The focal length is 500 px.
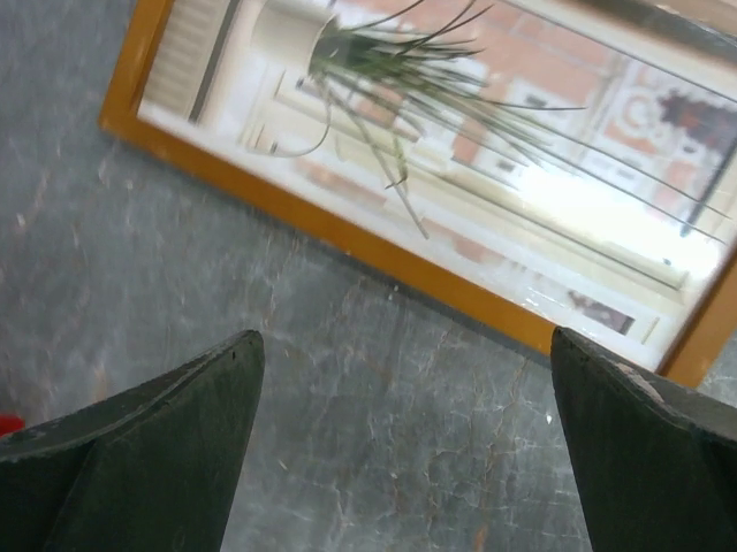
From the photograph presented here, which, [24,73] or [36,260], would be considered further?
[24,73]

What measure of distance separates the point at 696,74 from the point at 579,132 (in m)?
0.073

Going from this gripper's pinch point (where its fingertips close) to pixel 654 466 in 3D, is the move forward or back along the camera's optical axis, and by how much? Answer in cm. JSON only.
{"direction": "back", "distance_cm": 6.7}

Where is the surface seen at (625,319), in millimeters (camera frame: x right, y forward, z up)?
(162, 300, -27)

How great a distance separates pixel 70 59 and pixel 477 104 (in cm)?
31.4

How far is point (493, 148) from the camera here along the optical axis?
312mm

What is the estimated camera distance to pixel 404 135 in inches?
12.86

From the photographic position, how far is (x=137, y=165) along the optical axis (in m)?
0.377

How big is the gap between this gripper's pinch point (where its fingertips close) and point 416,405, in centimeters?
18.9

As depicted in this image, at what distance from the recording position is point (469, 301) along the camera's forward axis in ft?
1.049

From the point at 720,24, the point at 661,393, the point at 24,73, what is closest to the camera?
the point at 661,393

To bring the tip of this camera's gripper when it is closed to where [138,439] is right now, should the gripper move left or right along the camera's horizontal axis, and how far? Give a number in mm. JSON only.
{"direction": "left", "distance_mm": 48}

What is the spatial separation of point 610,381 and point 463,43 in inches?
10.76

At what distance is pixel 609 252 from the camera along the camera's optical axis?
0.299 meters

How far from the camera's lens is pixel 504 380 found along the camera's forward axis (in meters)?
0.323

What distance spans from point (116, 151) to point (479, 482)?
0.346m

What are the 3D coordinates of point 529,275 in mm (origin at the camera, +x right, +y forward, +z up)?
(103, 312, 0)

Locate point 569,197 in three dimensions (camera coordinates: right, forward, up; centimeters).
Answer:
(12.6, 30.3, 5.0)

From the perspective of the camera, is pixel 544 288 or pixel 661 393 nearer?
pixel 661 393

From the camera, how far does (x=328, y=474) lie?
1.055 feet

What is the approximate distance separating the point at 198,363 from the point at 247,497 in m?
0.244

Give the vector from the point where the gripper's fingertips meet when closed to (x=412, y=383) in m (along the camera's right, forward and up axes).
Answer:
(0.019, 0.179, -0.052)

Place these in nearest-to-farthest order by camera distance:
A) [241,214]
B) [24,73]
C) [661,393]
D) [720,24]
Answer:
[661,393] → [720,24] → [241,214] → [24,73]

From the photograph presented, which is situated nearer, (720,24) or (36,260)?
(720,24)

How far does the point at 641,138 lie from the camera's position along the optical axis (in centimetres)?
28.8

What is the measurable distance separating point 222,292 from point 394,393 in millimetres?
136

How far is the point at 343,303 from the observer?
343 millimetres
